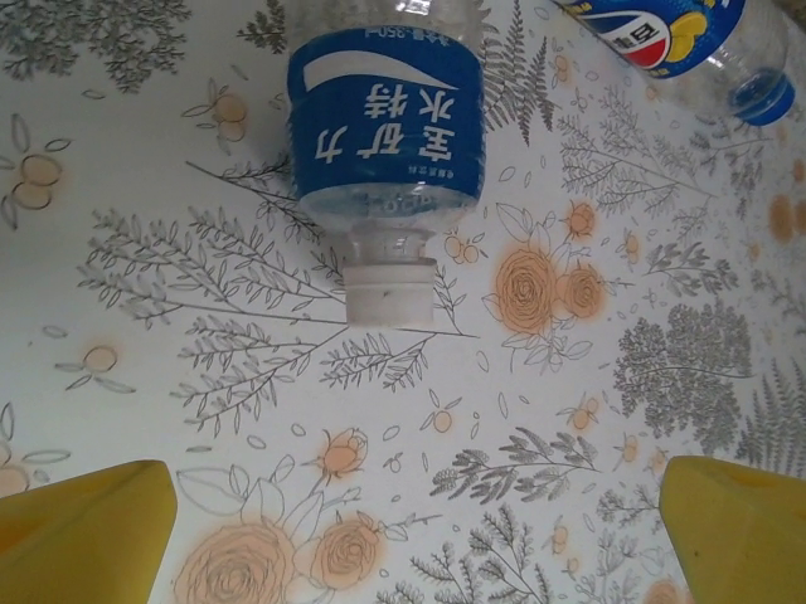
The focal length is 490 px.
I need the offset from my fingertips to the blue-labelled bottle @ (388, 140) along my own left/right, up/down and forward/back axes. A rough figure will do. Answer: Left 1 cm, up 5 cm, forward 7 cm
